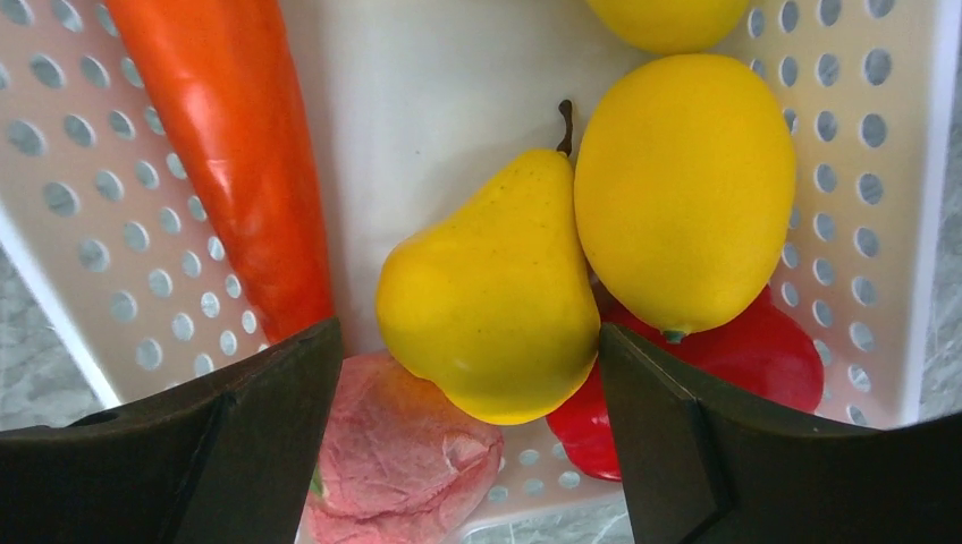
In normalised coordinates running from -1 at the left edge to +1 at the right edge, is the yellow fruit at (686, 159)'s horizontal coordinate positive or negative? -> positive
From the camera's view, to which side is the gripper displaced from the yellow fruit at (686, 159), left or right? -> left
